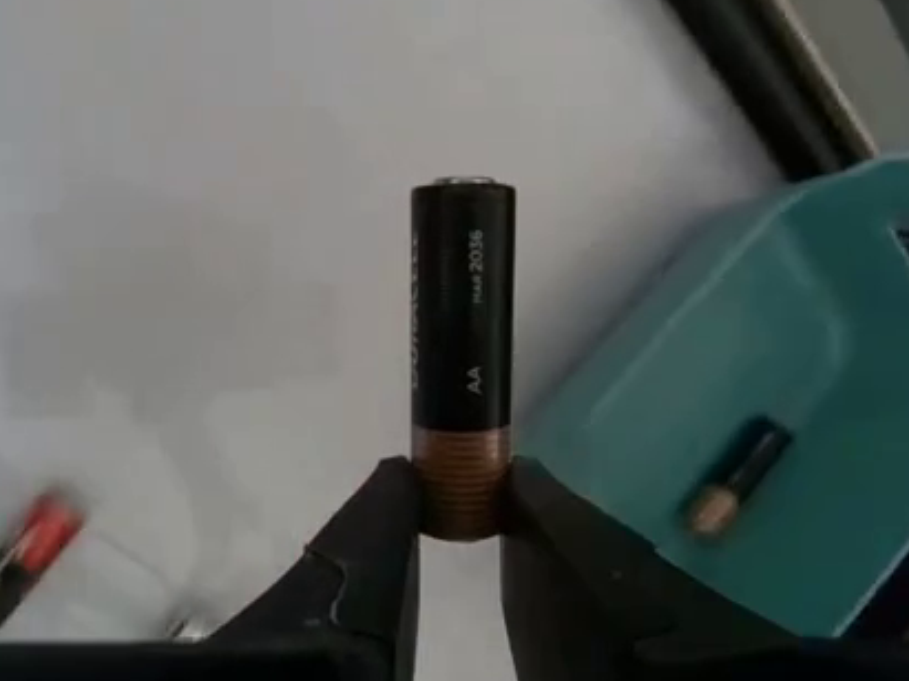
Along its longest axis, the battery at pixel (463,206) measures 5.1 cm.
The width of the battery at pixel (463,206) is 1.4 cm.
Between the battery at pixel (463,206) and the teal tray at pixel (828,319), the one more in the foreground is the battery.
